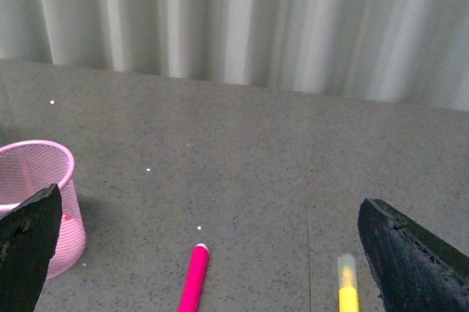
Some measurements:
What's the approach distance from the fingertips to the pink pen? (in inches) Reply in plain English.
Roughly 5.9 inches ahead of the tips.
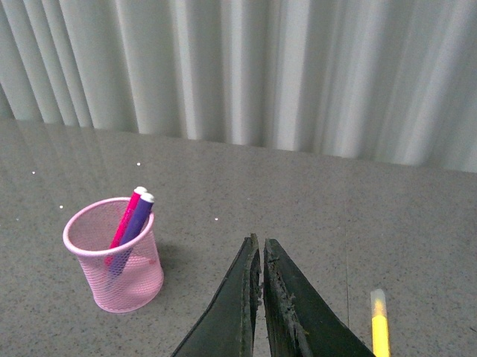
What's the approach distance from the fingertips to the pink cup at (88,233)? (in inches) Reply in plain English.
Roughly 6.8 inches ahead of the tips.
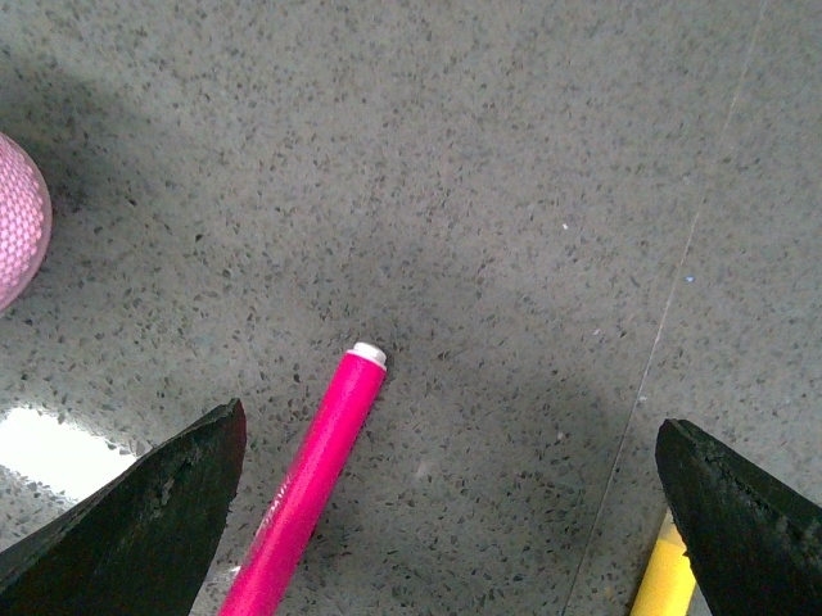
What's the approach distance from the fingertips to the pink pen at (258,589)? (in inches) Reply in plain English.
Roughly 0.4 inches ahead of the tips.
